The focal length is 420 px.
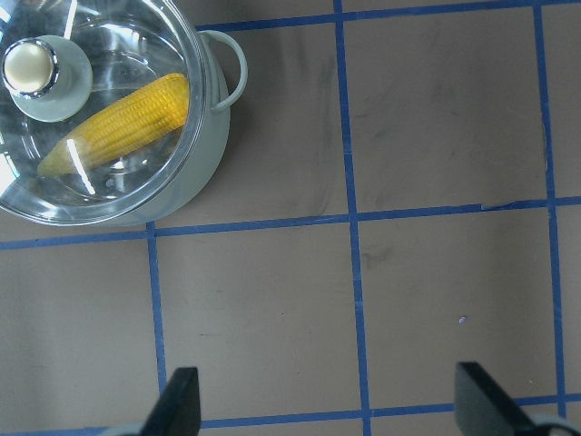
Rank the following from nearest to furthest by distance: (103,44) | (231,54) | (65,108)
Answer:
(65,108)
(103,44)
(231,54)

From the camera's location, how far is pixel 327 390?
0.508m

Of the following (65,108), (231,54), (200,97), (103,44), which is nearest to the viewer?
(65,108)

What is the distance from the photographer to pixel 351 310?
1.654 feet

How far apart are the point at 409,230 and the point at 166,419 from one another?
42.6 centimetres

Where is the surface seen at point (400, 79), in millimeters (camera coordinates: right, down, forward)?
(123, -160, 495)

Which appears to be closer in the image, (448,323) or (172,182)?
(172,182)

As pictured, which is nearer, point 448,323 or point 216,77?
point 216,77

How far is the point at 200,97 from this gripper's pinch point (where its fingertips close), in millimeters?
283

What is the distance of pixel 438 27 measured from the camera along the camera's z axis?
1.613ft

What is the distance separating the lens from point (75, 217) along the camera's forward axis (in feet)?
1.238

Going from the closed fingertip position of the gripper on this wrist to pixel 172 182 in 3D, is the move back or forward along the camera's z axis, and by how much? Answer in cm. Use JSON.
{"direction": "forward", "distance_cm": 20.9}

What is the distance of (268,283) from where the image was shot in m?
0.504

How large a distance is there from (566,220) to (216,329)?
43.8cm

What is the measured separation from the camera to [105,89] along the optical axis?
446mm

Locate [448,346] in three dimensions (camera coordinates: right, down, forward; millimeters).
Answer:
(183, 158, 504)

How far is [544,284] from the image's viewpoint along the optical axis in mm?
500

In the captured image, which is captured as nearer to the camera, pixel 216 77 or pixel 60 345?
pixel 216 77

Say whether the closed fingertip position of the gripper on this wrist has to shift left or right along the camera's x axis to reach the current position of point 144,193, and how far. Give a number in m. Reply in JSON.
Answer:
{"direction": "left", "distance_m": 0.144}

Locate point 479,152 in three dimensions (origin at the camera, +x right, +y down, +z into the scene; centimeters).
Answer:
(21.7, -7.5, 49.6)

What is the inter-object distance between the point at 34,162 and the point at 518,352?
22.66 inches

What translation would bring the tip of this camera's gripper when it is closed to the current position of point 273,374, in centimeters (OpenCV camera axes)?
(-3.8, 13.3, 34.8)

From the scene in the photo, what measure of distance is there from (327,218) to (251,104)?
0.163 m

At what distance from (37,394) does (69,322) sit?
0.326ft

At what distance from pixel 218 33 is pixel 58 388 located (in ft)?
1.498

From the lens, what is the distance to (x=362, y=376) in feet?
1.663

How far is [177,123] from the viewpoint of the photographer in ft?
1.381
